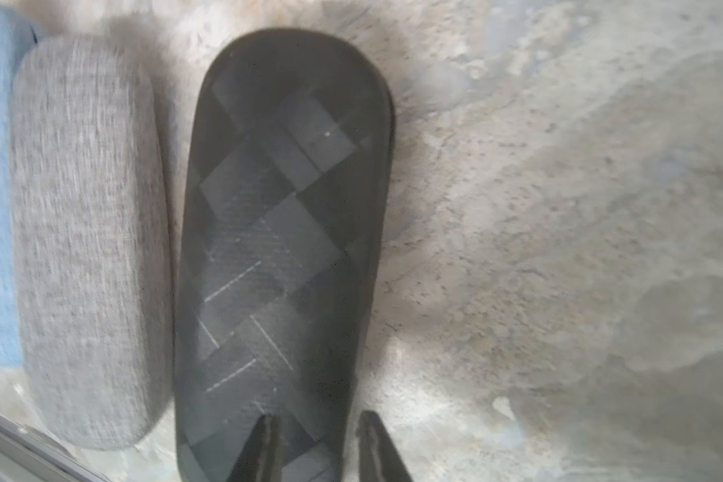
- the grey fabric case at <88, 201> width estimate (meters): 0.06
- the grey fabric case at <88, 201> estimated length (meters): 0.16
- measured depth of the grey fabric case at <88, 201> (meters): 0.14
